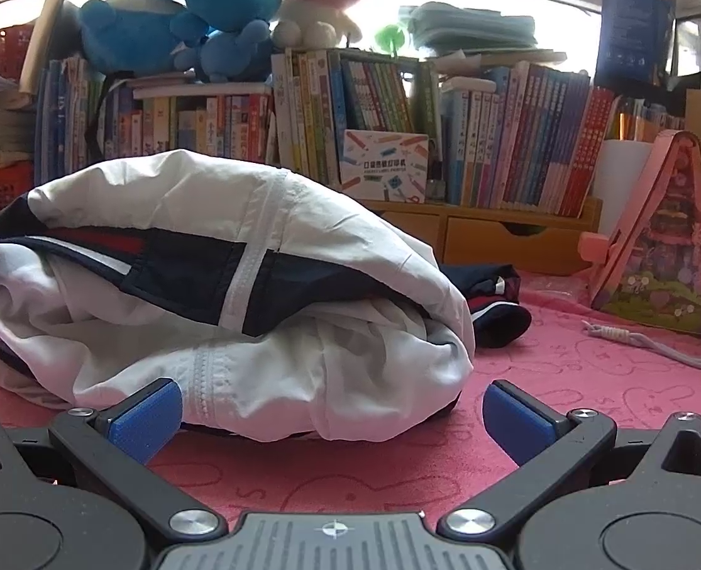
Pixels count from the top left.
Looking at the spot at (559, 455) and the spot at (232, 389), what sits nearer the lens is the spot at (559, 455).
The spot at (163, 391) lies at a distance from the spot at (559, 455) of about 9.6 cm.
Depth comparison of the spot at (310, 374) and the spot at (656, 326): the farther is the spot at (656, 326).
From the viewpoint of this photo, the spot at (524, 53) is 62.8 cm away.
The segment joining the spot at (656, 326) and the spot at (524, 53) has a length of 43.6 cm.
